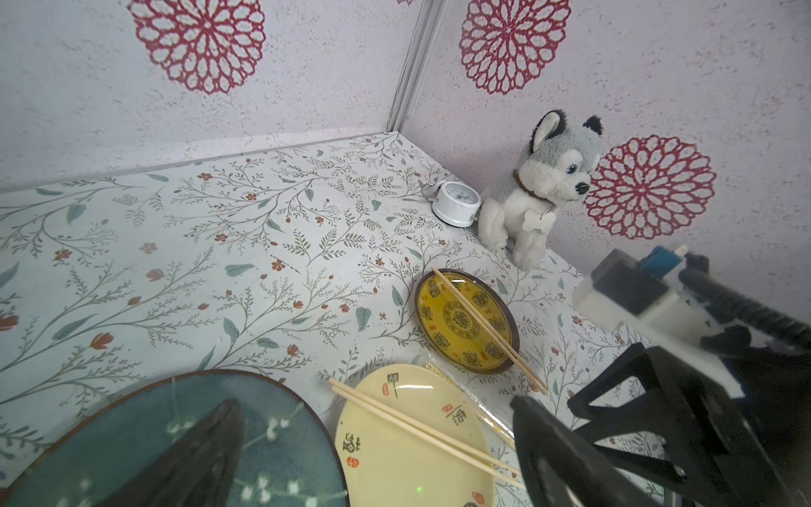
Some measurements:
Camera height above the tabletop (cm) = 29
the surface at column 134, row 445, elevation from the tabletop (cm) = 2
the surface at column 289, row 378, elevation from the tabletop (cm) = 0
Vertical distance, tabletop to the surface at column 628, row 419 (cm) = 12
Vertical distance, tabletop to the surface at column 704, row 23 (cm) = 36
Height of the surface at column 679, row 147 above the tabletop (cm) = 23
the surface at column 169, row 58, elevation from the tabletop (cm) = 13
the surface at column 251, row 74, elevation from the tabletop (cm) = 11
